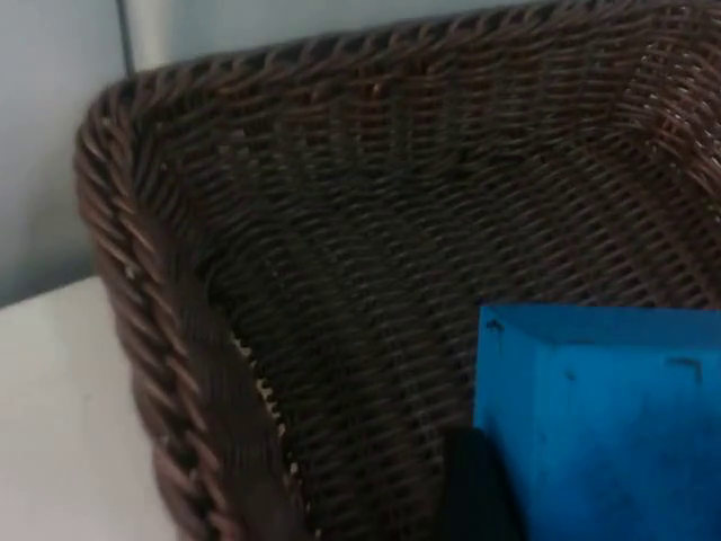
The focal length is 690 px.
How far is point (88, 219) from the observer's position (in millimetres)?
184

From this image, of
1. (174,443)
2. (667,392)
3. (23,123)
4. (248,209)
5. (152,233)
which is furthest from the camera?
(248,209)

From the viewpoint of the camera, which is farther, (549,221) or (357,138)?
(549,221)

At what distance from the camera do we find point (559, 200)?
29.2cm

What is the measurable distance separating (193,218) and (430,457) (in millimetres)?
111

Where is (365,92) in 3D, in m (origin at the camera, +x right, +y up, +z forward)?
(0.000, 0.066, 0.239)

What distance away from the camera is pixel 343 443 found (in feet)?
0.738

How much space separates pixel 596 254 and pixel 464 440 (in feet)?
0.637

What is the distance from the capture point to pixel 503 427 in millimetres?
104

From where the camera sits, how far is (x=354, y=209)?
0.880 ft

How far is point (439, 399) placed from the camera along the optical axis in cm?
23.8

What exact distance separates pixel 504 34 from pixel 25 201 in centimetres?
17.9

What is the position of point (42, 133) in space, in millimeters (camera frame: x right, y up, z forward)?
(-101, 47, 218)

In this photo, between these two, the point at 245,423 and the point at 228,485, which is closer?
the point at 228,485

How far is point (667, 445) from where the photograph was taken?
0.287 ft

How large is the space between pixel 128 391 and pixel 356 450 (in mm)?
79

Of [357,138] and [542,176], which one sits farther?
[542,176]

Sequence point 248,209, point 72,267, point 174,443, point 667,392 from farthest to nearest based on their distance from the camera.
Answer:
point 72,267, point 248,209, point 174,443, point 667,392

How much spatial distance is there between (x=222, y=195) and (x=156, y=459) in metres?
0.102

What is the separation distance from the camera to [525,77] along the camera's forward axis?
0.269 m

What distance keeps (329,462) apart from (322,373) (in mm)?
30

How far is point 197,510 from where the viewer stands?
0.156 metres

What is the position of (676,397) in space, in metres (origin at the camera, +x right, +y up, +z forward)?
(0.039, -0.014, 0.087)
